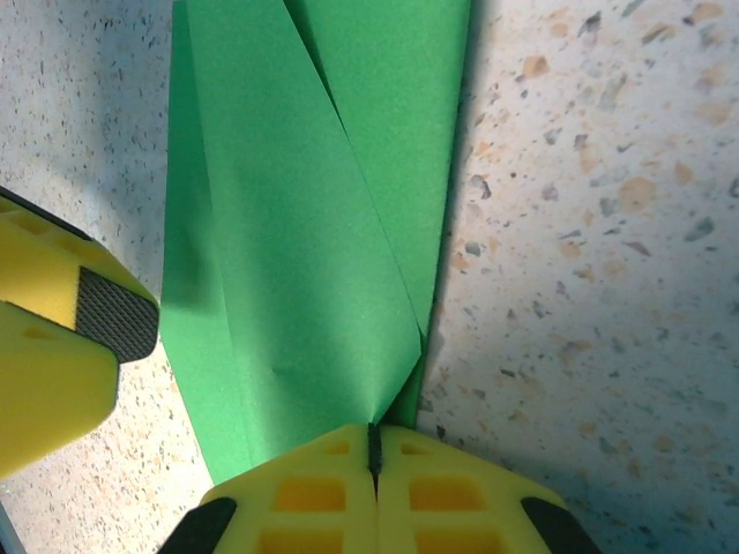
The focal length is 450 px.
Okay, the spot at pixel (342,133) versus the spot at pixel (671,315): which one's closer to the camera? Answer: The spot at pixel (671,315)
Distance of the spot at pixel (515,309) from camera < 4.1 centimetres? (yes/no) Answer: No
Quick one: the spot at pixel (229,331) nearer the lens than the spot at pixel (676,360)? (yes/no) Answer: No
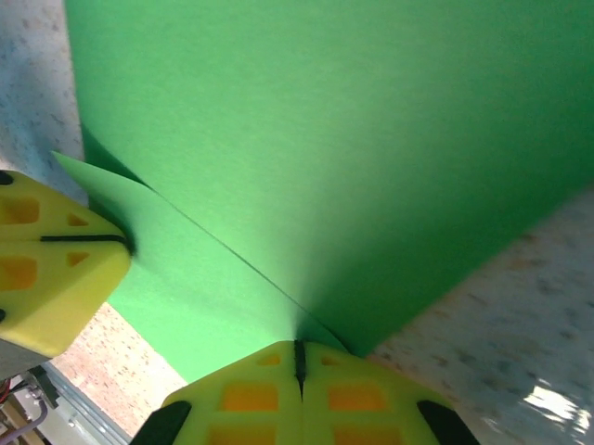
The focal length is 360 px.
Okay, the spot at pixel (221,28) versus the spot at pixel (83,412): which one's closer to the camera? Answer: The spot at pixel (221,28)
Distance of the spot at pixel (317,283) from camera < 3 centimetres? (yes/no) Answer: No
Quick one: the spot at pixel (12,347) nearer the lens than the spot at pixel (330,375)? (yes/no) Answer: No
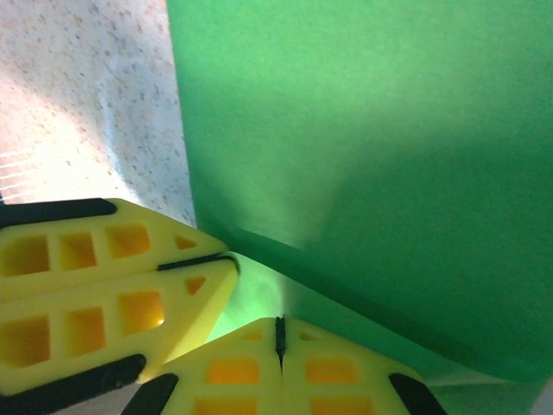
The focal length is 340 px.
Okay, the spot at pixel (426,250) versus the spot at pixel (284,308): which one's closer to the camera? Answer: The spot at pixel (426,250)
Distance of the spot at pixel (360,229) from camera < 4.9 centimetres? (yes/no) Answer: No
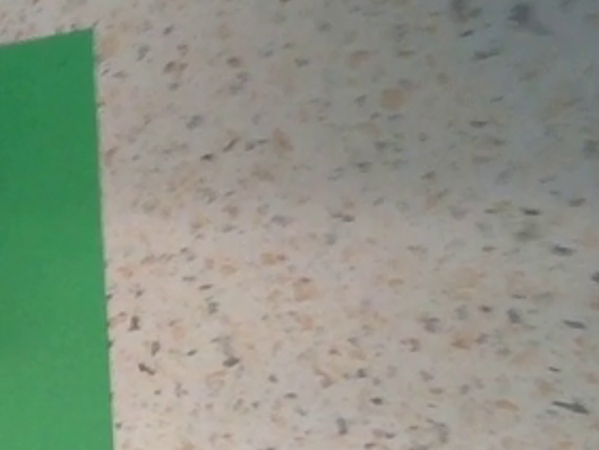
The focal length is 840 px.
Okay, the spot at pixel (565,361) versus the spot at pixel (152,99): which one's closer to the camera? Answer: The spot at pixel (565,361)
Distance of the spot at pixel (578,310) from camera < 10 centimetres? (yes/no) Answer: No
